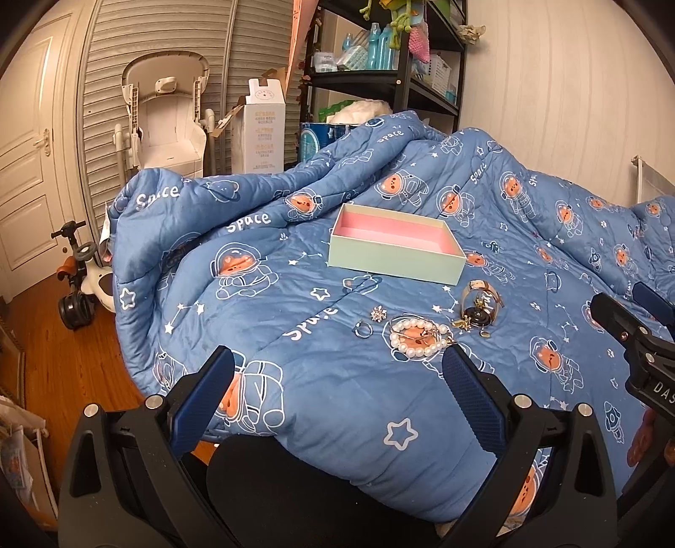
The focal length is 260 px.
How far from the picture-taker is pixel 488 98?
3.485 ft

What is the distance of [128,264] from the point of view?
25.6 centimetres

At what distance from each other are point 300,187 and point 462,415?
470 mm

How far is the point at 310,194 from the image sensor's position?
1.578 ft

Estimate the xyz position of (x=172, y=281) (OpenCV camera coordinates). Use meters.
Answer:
(-0.212, 0.012, 0.288)

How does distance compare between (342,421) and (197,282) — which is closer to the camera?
(342,421)

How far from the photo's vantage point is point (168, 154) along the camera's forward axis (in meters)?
0.974

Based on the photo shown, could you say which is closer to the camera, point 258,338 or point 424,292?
point 258,338

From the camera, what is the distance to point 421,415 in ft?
0.581

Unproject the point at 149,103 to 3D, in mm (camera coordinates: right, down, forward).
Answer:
(-926, -837, 817)

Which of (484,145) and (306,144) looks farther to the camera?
(306,144)

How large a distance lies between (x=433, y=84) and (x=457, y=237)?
0.925m

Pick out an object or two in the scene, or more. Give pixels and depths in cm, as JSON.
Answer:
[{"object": "blue quilt", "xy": [338, 405], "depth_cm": 18.5}, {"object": "sparkly brooch", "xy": [376, 314], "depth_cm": 29.2}]

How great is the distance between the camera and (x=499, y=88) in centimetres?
98.3

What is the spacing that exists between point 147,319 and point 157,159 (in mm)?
1062

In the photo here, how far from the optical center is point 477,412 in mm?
73

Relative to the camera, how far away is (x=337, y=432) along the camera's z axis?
169mm

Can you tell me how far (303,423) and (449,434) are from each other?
0.117 meters
